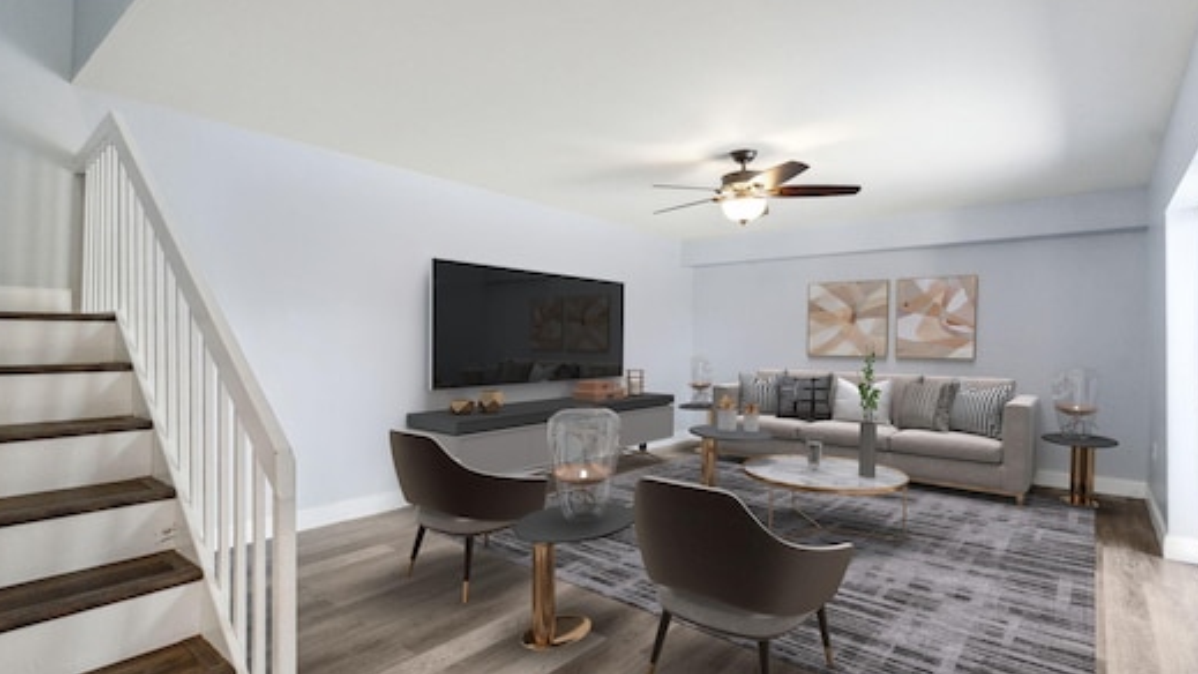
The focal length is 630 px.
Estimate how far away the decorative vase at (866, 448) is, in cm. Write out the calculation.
Opposite edges: (867, 418), (867, 478)
Actual span ≈ 36.1 cm
Span in the image = 478 − 418 = 60 px
Distance = focal length × actual span / span in the image = 630 × 36.1 / 60 = 379.1 cm
